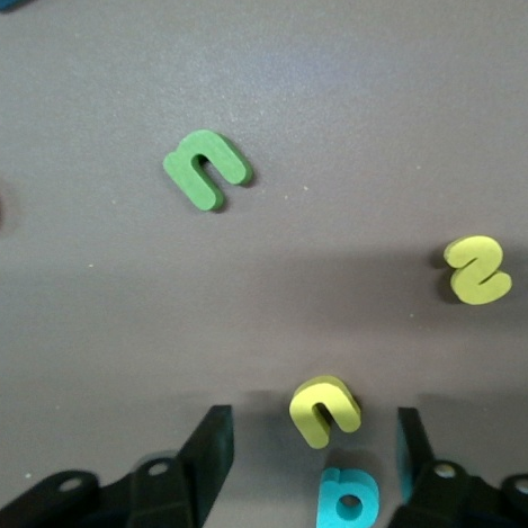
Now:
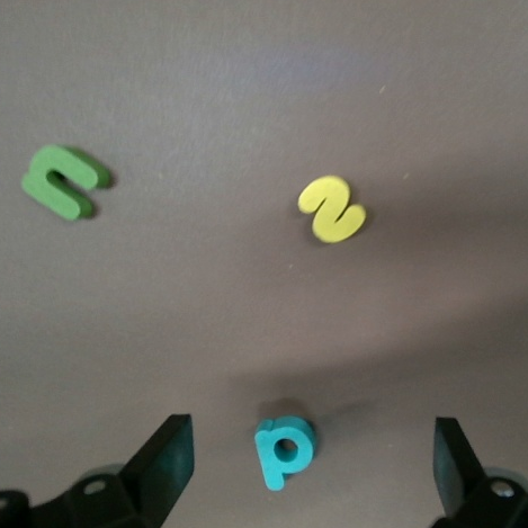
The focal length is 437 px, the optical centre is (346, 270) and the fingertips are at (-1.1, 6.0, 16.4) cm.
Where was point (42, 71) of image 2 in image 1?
[219, 53]
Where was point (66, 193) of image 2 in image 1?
[206, 181]
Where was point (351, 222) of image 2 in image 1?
[495, 289]
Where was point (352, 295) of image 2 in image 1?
[467, 362]
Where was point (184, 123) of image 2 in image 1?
[346, 140]
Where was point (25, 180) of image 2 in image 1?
[168, 158]
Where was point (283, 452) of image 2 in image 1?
[343, 508]
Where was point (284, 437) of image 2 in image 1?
[351, 493]
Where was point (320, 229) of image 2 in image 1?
[460, 286]
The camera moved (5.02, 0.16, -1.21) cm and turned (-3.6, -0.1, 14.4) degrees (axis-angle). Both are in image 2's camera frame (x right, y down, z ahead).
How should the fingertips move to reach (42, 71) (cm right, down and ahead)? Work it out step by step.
In image 1: (219, 53)
Lens distortion: small
With the camera's turn undone = (219, 53) rotated by (3.6, 0.1, -14.4) degrees = (161, 58)
Shift in x = 161 − 42 = 119 px
Pixels from centre = 161 − 346 = -185 px
Depth = (focal length × move right − pixels from centre × move ahead) / shift = (437 × 5.02 − (-185) × (-1.21)) / 119 = (2193.74 − 223.85) / 119 = 1969.89 / 119 = 16.6 cm
Right of the camera ≈ -11.7 cm
Down from the camera ≈ -7.7 cm
From the fingertips = (right, down, depth) − fingertips = (-11.7, -7.7, 16.6) − (-1.1, 6.0, 16.4) = (-10.6, -13.7, 0.2) cm
If I closed now, would that point be between the fingertips? no
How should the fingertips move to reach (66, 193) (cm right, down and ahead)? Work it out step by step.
In image 1: (206, 181)
Lens distortion: small
With the camera's turn undone = (206, 181) rotated by (3.6, 0.1, -14.4) degrees = (184, 191)
Shift in x = 184 − 66 = 118 px
Pixels from centre = 184 − 346 = -162 px
Depth = (focal length × move right − pixels from centre × move ahead) / shift = (437 × 5.02 − (-162) × (-1.21)) / 118 = (2193.74 − 196.02) / 118 = 1997.72 / 118 = 16.9 cm
Right of the camera = (x − centre x) × depth / focal length = (66 − 346) × 16.9 / 437 = -10.8 cm
Down from the camera = (y − centre y) × depth / focal length = (193 − 270) × 16.9 / 437 = -3.0 cm
From the fingertips = (right, down, depth) − fingertips = (-10.8, -3.0, 16.9) − (-1.1, 6.0, 16.4) = (-9.7, -9.0, 0.5) cm
If I closed now, would that point be between the fingertips? no
